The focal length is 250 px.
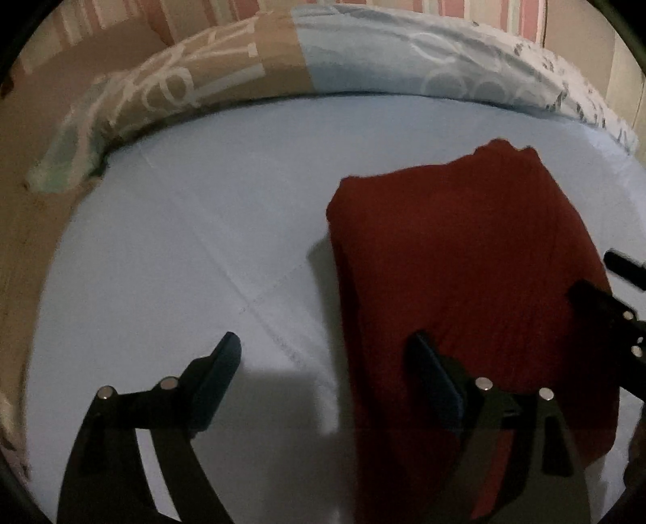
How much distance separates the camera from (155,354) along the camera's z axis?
17.0cm

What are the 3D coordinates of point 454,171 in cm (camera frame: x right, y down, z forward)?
(9.7, -6.9, 15.5)

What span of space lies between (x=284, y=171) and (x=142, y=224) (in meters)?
0.200

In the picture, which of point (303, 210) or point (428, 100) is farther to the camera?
point (428, 100)

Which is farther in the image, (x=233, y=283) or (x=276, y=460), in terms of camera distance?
(x=233, y=283)

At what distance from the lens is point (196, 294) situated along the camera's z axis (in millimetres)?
196

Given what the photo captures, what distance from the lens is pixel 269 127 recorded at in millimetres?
327

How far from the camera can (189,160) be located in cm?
31.8

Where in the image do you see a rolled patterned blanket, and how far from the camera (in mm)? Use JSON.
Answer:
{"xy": [283, 69], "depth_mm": 323}

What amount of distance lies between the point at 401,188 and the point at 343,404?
14.3cm

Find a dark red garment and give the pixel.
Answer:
(465, 257)

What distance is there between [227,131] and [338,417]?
0.417m

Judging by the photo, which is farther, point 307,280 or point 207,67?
point 207,67

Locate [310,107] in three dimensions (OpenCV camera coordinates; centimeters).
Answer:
(-2.1, -26.1, 34.9)

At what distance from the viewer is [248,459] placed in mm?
125

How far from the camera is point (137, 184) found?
32.0 cm

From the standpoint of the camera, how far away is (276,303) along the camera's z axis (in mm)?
183

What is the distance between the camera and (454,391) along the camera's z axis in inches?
2.75

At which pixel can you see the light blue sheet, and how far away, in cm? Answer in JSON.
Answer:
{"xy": [182, 242], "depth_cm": 23.0}

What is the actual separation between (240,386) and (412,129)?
0.351 m
